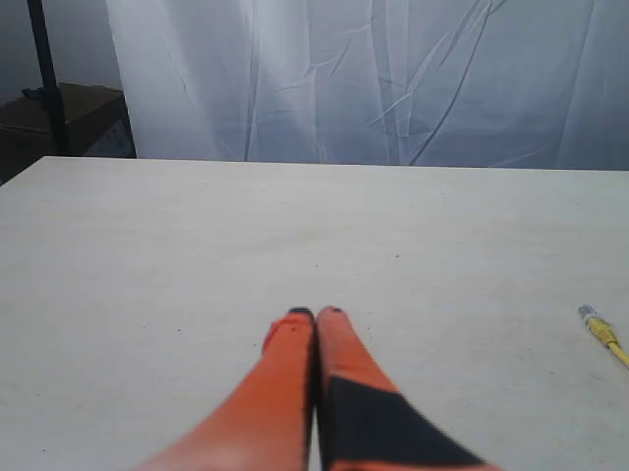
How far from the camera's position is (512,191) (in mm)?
631

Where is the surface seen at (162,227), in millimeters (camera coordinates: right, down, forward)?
(-170, 15, 549)

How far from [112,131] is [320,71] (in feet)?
1.475

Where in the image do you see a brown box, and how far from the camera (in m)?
(86,104), 0.912 m

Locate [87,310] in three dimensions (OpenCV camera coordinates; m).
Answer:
(-0.195, 0.084, 0.422)

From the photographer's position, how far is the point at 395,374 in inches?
14.21

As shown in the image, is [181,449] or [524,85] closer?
[181,449]

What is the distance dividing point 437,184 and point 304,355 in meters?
0.585

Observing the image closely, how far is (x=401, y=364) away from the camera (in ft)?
1.213

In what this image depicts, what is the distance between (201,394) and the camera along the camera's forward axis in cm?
34.4

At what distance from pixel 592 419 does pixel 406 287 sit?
0.174 meters

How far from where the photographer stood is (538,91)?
0.776 meters

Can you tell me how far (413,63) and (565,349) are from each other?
52.1 cm

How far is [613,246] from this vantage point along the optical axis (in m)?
0.515

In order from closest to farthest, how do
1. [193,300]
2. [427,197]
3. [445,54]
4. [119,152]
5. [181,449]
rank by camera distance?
[181,449] → [193,300] → [427,197] → [445,54] → [119,152]

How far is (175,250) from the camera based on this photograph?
19.95 inches

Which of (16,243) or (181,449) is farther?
(16,243)

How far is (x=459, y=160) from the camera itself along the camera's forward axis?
849 mm
